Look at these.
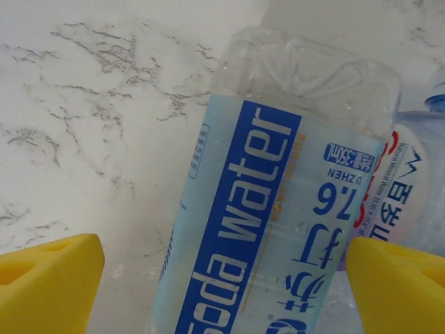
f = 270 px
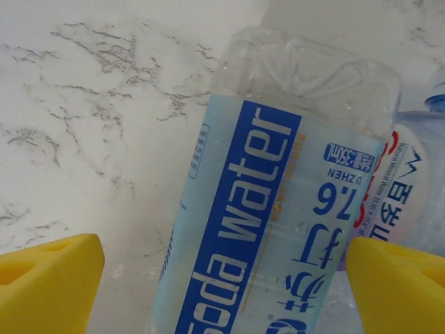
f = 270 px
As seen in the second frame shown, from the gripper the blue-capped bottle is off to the right.
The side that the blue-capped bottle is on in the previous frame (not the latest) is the right.
